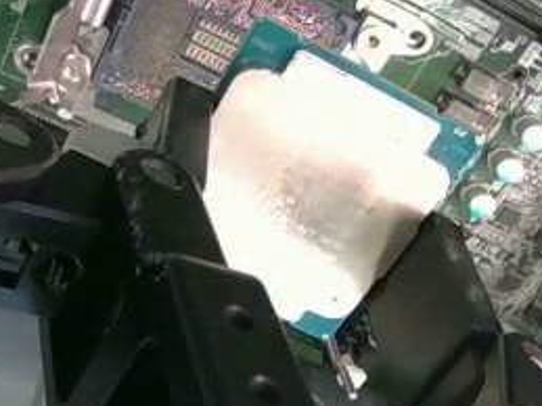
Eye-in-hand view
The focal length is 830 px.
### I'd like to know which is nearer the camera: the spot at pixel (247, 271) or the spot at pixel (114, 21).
spot at pixel (247, 271)

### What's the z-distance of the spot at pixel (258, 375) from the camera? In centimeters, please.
7.9

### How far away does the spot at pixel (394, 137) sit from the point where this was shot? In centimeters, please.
14.1

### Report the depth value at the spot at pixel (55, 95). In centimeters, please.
24.0

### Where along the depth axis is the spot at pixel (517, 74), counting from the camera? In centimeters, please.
24.4

